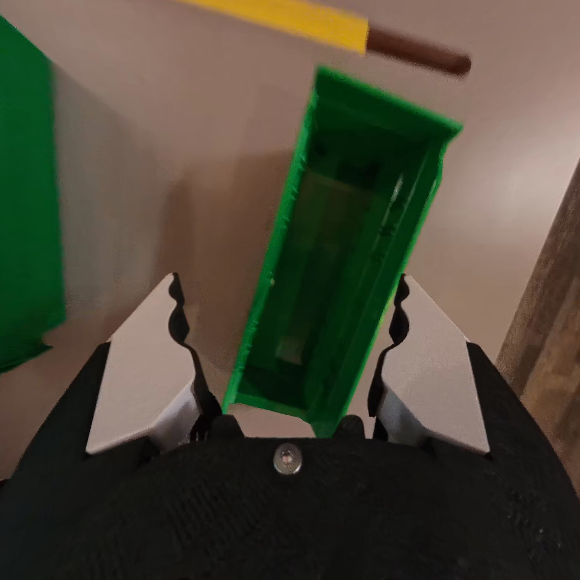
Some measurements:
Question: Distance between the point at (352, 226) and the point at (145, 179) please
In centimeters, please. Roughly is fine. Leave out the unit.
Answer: 23

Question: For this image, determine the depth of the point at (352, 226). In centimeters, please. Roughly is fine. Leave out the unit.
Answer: 27

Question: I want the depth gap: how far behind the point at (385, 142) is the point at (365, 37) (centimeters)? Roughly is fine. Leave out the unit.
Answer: 3

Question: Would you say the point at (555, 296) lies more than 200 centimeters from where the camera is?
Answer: Nope

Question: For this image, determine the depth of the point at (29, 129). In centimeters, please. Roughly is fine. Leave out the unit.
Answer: 21

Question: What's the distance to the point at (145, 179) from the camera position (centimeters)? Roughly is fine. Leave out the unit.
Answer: 26

